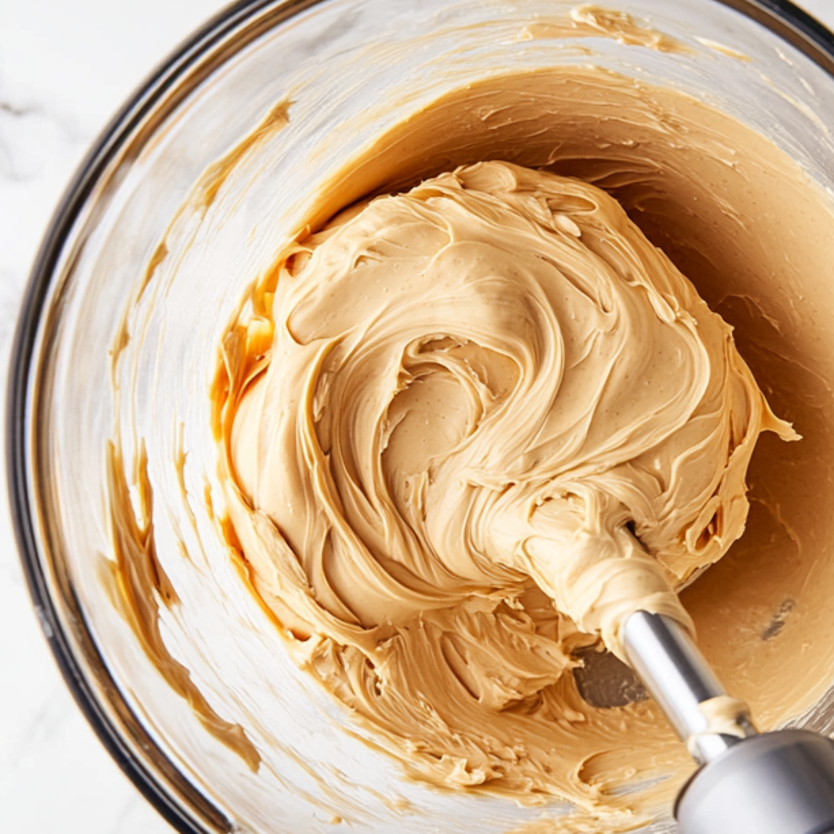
- the mixing bowl rim z distance from camera: 34 cm.
- the creamy peanut butter mixture at x=565, y=431 depth value: 38 cm.
- pixel x=218, y=442 camera depth: 38 cm.
- pixel x=541, y=732 z distance from camera: 41 cm.
- estimated depth of pixel x=762, y=558: 42 cm.
- range to pixel x=50, y=401: 34 cm.
